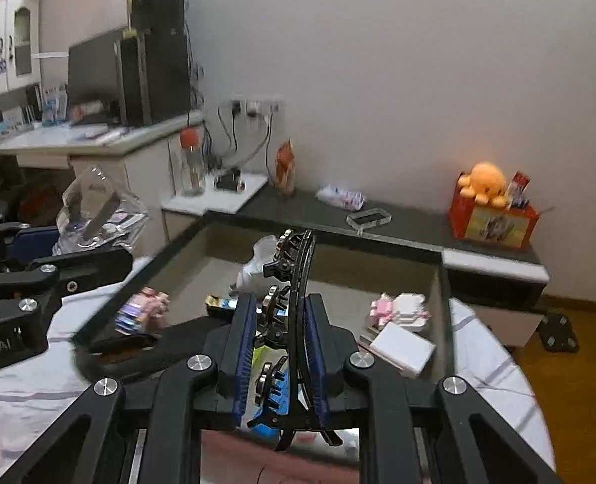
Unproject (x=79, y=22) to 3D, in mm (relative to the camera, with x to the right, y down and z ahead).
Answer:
(-1238, -1254, 1094)

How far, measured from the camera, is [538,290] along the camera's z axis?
33.59 inches

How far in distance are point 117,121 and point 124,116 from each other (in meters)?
0.165

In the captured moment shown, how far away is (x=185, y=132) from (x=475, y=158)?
1106 mm

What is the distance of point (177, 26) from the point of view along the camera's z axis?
93.4cm

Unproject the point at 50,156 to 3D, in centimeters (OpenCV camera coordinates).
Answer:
(-98.5, -33.3, 91.0)

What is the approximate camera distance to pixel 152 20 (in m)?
0.813

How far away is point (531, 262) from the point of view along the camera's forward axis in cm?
88.6

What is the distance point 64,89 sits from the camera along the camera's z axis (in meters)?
1.342

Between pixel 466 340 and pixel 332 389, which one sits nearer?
pixel 332 389

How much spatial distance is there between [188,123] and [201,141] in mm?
129

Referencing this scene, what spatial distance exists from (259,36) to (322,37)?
25.2 cm

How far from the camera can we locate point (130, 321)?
0.214 meters

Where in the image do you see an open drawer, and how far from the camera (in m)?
[443, 299], 0.258 m

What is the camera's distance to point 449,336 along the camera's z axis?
8.42 inches

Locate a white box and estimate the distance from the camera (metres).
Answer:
(404, 346), 0.236 metres

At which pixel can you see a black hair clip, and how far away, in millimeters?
(298, 284), 119 millimeters

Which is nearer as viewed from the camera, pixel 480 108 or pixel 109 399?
pixel 109 399

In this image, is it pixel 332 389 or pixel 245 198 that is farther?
pixel 245 198

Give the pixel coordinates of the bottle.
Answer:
(98, 209)

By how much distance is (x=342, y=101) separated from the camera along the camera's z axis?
42.29 inches
